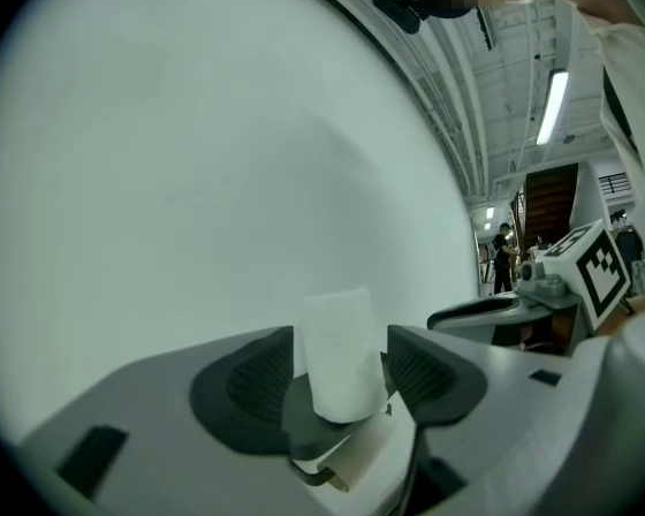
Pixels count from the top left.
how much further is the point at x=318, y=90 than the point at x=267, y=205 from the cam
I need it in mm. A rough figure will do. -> The difference in camera distance, the point at x=318, y=90 minus the point at x=267, y=205, is 73 millimetres.
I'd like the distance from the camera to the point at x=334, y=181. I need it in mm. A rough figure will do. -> The estimated depth of the point at x=334, y=181 from the camera is 264 millimetres.
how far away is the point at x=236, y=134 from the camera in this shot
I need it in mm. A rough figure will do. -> In this image, the depth of the point at x=236, y=134 is roughly 164 millimetres.
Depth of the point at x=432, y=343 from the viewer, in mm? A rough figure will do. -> The distance from the camera to the point at x=432, y=343 is 59 millimetres.
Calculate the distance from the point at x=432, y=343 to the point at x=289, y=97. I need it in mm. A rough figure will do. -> The straight-line distance between the point at x=432, y=343 and the point at x=289, y=97 is 349 millimetres.
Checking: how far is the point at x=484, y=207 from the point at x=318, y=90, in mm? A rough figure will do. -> The distance from the point at x=484, y=207 to the point at x=318, y=90 is 4679 millimetres.
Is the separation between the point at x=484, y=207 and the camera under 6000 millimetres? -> Yes
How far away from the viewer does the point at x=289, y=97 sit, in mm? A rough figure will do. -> The estimated depth of the point at x=289, y=97 from the camera is 215 millimetres.
